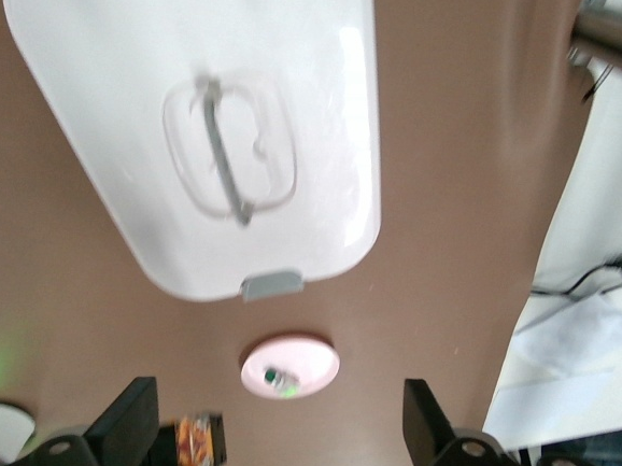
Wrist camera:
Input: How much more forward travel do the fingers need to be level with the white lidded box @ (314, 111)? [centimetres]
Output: approximately 17.6 cm
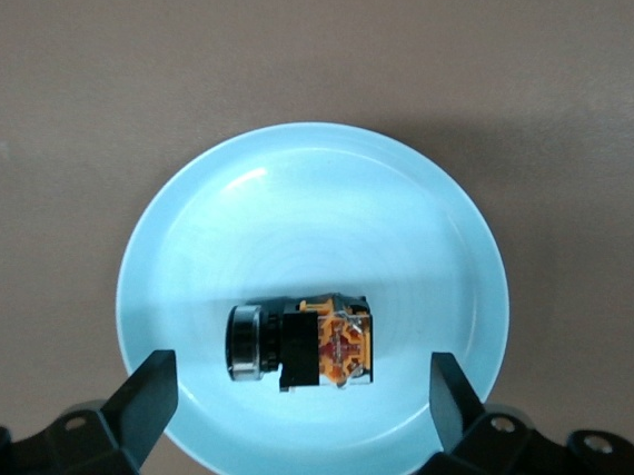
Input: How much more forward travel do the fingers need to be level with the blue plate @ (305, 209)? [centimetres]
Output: approximately 4.9 cm
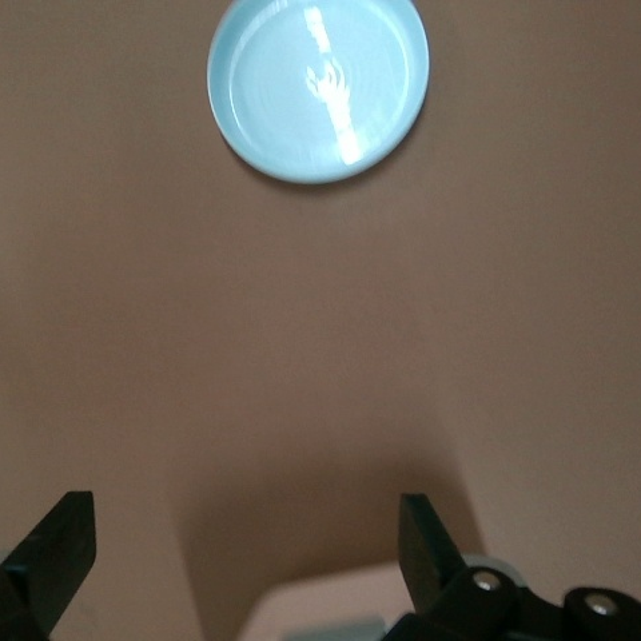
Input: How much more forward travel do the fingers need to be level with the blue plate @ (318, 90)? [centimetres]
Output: approximately 30.0 cm
